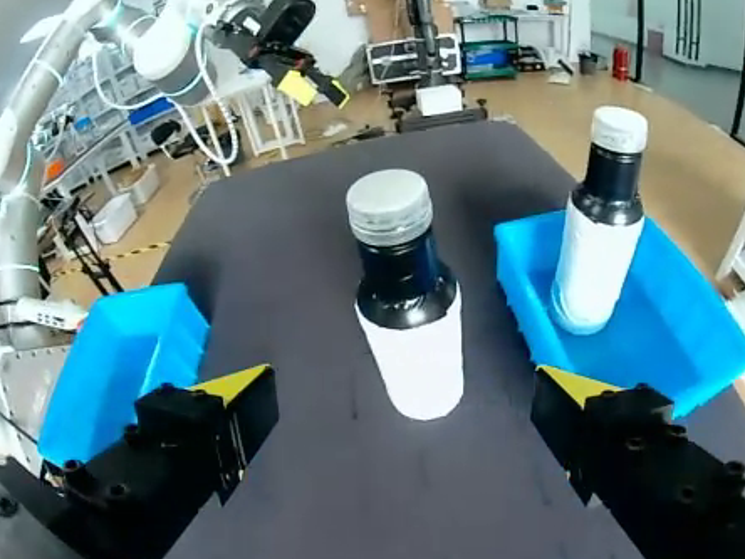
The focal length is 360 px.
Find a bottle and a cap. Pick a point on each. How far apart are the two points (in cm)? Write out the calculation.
Bottle: at (604, 212), depth ≈ 22.4 cm
Cap: at (390, 203), depth ≈ 15.6 cm
Offset across the image ≈ 14.3 cm
Depth offset = 22.4 - 15.6 = 6.8 cm
Straight-line distance = √(offset across the image² + depth offset²) = √(14.3² + 6.8²) = 15.8 cm
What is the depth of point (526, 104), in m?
2.83
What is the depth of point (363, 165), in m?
0.62
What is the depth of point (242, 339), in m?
0.35
